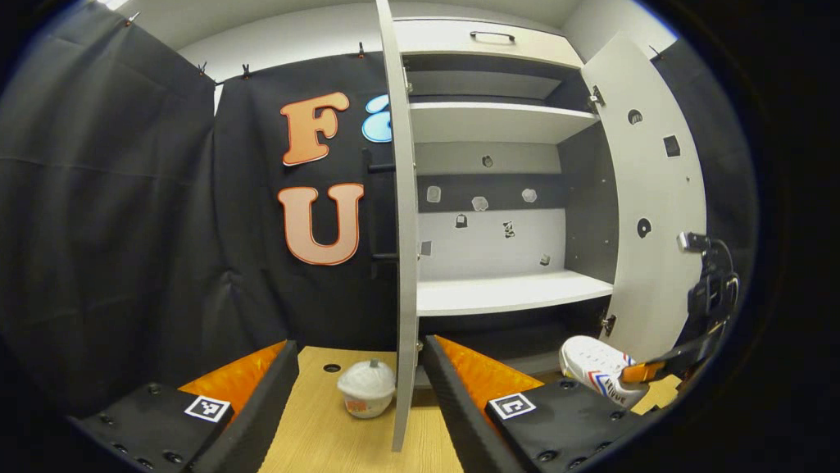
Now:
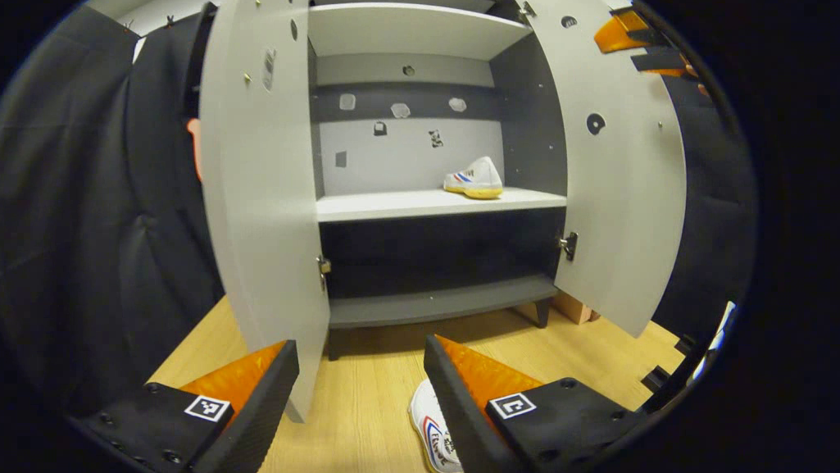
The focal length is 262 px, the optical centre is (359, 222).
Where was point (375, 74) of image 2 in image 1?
[460, 166]
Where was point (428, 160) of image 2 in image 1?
[501, 250]
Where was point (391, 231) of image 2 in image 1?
hidden
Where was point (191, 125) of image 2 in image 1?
[282, 194]
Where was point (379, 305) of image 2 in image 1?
hidden
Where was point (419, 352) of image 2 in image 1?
hidden
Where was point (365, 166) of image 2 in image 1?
[447, 256]
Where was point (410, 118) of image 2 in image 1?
[488, 210]
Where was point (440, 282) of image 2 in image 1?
[502, 356]
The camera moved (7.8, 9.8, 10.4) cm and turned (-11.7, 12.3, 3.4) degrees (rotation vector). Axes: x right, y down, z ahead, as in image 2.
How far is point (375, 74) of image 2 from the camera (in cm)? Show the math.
Same point in image 1: (460, 166)
Lens distortion: too large to triangulate
Depth ≈ 56.2 cm
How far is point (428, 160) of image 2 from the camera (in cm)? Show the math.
Same point in image 1: (501, 250)
Lens distortion: too large to triangulate
Depth ≈ 61.6 cm
